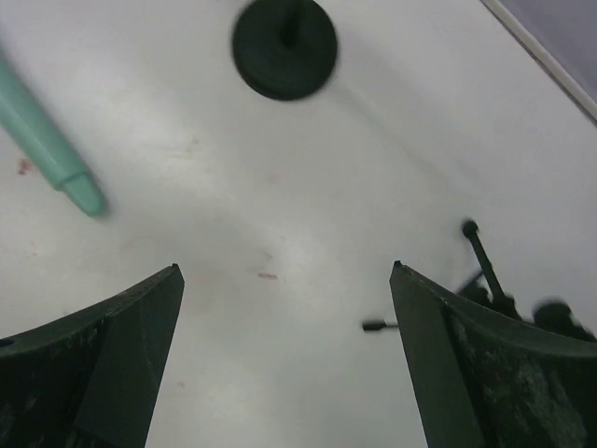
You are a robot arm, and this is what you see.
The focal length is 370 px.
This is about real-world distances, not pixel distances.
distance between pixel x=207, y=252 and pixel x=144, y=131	13 cm.
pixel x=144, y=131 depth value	35 cm.
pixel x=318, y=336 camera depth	37 cm.
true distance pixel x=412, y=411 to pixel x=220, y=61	41 cm.
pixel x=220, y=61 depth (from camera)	36 cm.
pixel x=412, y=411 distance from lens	38 cm.
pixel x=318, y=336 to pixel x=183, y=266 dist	15 cm.
